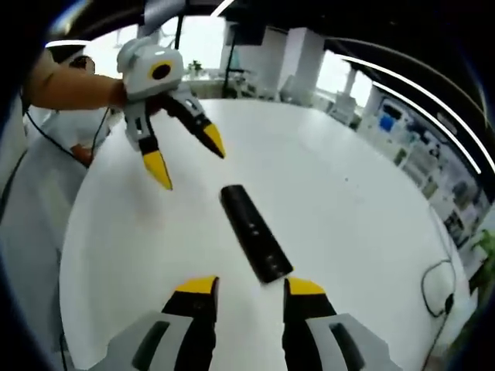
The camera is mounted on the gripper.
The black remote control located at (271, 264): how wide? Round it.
About 4cm.
